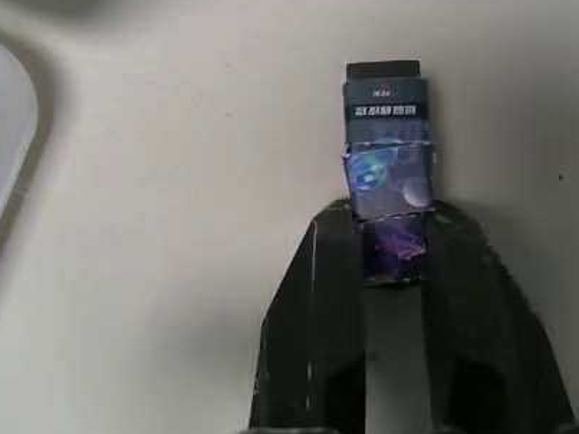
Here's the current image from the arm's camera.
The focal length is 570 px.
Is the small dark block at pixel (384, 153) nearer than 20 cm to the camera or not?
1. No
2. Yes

2

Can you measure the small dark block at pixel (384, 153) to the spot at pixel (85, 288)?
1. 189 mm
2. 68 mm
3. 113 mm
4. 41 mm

2

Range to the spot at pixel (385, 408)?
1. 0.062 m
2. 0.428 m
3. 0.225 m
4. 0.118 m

4

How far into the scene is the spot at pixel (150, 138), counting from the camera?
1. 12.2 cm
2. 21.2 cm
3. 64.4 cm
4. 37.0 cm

1

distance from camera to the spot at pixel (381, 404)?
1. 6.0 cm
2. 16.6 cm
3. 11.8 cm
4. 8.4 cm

3

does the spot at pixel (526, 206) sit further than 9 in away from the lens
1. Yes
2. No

2

